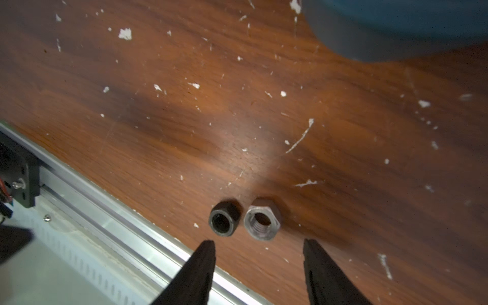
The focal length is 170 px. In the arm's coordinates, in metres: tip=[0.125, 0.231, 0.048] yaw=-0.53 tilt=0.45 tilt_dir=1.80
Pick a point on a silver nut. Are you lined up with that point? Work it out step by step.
Silver nut: at (261, 223)
Going straight down, the gripper lands at: (271, 228)
Error right in the image ≈ -0.010 m
Error up in the image ≈ -0.001 m
Image right, in the arm's axes = (cos(yaw), sin(yaw)) = (cos(-0.53), sin(-0.53)) = (0.863, -0.506)
Image up, in the arm's axes = (-sin(yaw), cos(yaw)) = (0.506, 0.863)
Move = error right × image right + error up × image up = -0.010 × (0.863, -0.506) + (-0.001) × (0.506, 0.863) = (-0.009, 0.004) m
Goal = tip + move = (0.125, 0.231) + (-0.009, 0.004) = (0.116, 0.235) m
Distance to move = √((-0.009)² + 0.004²) = 0.010 m
Lined up (within 0.02 m)? 0.010 < 0.02, so yes
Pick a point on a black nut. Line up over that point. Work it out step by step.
Black nut: at (224, 221)
Going straight down, the gripper lands at: (271, 228)
Error right in the image ≈ -0.038 m
Error up in the image ≈ -0.004 m
Image right, in the arm's axes = (cos(yaw), sin(yaw)) = (cos(-0.53), sin(-0.53)) = (0.863, -0.506)
Image up, in the arm's axes = (-sin(yaw), cos(yaw)) = (0.506, 0.863)
Move = error right × image right + error up × image up = -0.038 × (0.863, -0.506) + (-0.004) × (0.506, 0.863) = (-0.035, 0.016) m
Goal = tip + move = (0.125, 0.231) + (-0.035, 0.016) = (0.090, 0.247) m
Distance to move = √((-0.035)² + 0.016²) = 0.038 m
Lined up already (within 0.02 m)? 0.038 ≥ 0.02, so no
